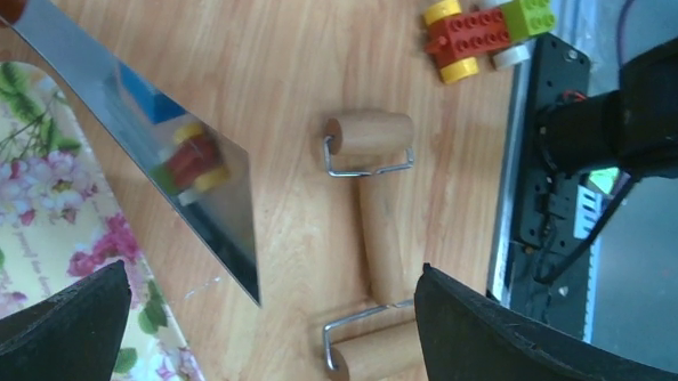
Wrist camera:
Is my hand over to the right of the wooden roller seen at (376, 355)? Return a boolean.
False

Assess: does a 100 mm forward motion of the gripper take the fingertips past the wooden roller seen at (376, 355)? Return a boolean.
True

